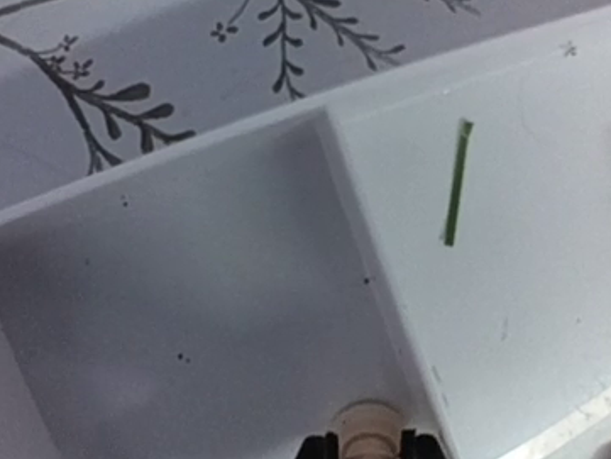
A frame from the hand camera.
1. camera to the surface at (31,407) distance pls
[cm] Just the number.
11.3
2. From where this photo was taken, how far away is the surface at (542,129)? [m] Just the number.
0.110
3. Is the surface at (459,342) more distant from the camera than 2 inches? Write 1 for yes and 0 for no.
1
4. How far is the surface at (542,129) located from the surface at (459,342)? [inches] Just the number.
1.9
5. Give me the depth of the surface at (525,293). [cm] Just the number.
11.3
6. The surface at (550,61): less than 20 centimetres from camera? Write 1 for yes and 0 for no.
1
